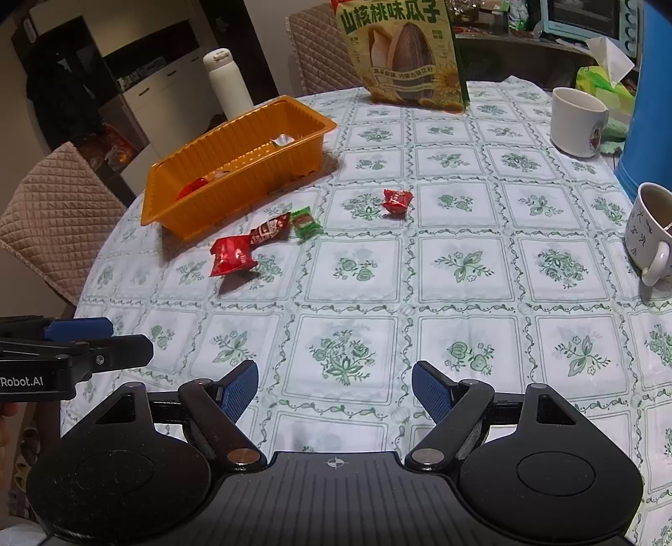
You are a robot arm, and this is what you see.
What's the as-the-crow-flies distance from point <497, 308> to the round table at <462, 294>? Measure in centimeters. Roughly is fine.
3
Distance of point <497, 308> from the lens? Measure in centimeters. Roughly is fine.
23
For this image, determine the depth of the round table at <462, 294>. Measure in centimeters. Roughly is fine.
25
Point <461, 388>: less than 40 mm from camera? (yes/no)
no
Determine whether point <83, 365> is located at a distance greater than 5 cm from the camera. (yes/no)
yes
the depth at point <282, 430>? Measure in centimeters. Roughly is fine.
22
